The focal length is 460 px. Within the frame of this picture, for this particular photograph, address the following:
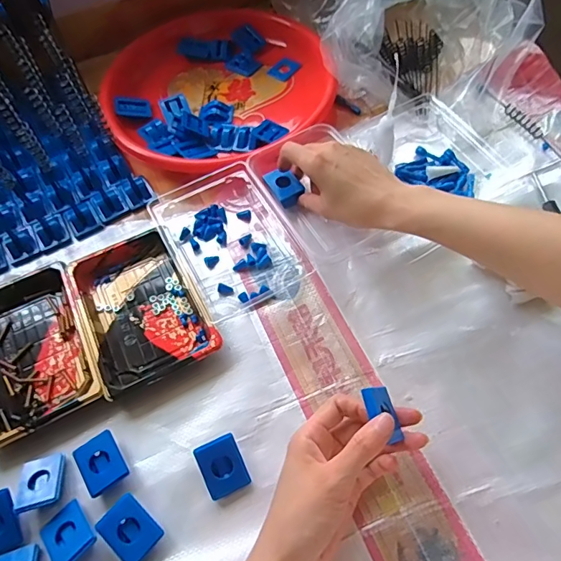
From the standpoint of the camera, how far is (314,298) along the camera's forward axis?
0.46 m

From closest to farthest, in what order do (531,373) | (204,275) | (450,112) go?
(531,373)
(204,275)
(450,112)

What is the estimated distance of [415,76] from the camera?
2.005 feet

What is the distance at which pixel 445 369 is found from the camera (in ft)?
1.35

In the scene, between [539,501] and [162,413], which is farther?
[162,413]

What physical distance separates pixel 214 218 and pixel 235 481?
27.6 centimetres

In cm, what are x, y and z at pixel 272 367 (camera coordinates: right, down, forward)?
(-0.7, 8.1, 42.7)

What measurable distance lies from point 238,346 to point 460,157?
33.1cm

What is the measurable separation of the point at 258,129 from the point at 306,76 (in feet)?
0.43

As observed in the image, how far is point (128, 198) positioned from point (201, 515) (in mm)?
349

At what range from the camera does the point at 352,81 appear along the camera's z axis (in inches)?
23.19

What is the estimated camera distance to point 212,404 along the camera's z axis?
413 mm

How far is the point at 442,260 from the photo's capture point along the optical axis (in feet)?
1.57

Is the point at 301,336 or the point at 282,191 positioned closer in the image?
the point at 301,336

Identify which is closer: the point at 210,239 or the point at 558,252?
the point at 558,252

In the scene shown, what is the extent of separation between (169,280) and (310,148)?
0.648ft

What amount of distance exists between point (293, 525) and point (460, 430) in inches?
6.80

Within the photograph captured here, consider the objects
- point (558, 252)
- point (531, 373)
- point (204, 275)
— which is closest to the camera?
point (558, 252)

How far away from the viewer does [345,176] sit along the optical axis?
0.43 metres

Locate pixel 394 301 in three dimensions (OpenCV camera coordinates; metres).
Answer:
(0.113, 0.021, 0.453)

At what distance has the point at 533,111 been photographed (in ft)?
1.88

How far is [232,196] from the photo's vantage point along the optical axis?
0.54 meters

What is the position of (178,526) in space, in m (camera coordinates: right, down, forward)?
(-0.082, 0.197, 0.368)
